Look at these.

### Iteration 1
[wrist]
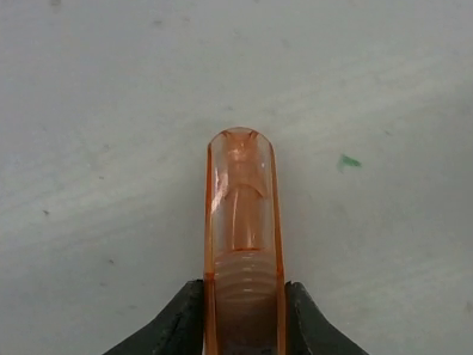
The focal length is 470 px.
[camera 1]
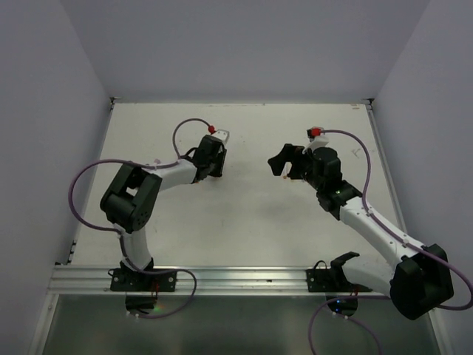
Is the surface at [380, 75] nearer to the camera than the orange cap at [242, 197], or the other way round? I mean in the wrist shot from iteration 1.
The orange cap at [242, 197].

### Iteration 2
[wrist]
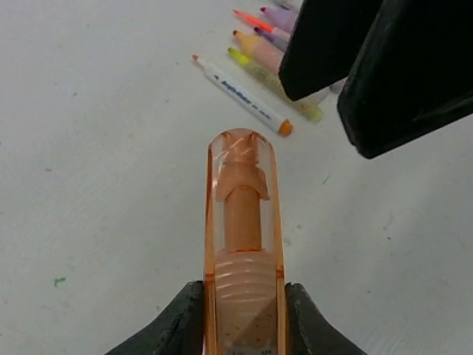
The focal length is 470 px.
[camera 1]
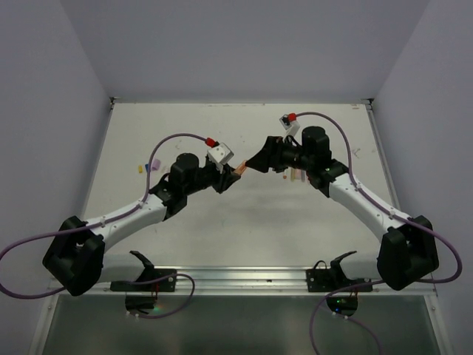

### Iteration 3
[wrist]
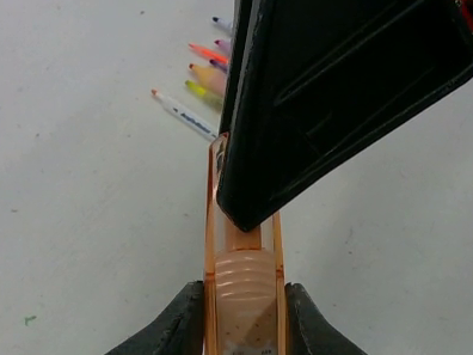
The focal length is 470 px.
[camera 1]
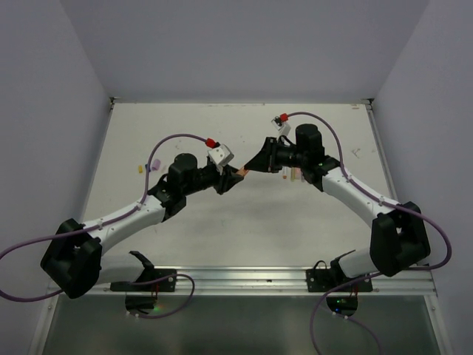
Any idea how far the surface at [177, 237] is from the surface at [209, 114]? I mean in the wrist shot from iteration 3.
About 12 cm.
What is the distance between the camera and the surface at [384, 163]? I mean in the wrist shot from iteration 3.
About 41 cm.
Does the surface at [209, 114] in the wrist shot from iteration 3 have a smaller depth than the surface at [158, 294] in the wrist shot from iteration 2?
No.
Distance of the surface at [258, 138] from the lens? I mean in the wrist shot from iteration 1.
About 14 cm.
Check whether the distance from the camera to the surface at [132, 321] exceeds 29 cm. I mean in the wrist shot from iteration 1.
No.
